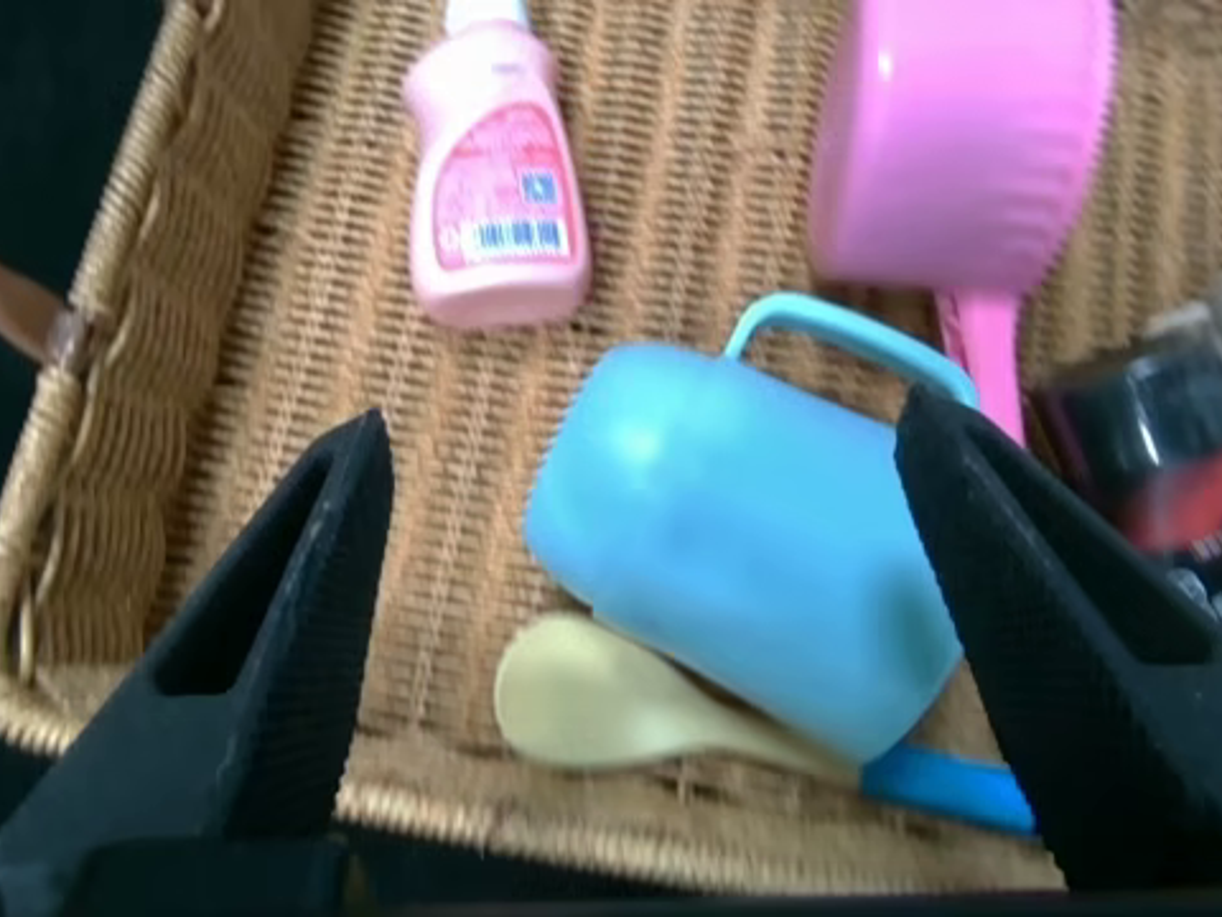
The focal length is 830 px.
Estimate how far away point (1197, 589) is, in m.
0.211
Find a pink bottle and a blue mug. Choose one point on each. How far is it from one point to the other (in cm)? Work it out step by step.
Pink bottle: pixel (492, 166), depth ≈ 24.7 cm
Blue mug: pixel (759, 561), depth ≈ 18.5 cm
Offset across the image ≈ 12.9 cm
Depth offset = 24.7 - 18.5 = 6.2 cm
Distance = √(offset across the image² + depth offset²) = √(12.9² + 6.2²) = 14.3 cm
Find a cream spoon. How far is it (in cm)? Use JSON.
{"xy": [632, 714], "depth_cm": 22.6}
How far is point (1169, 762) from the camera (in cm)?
6.7
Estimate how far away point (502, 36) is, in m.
0.262
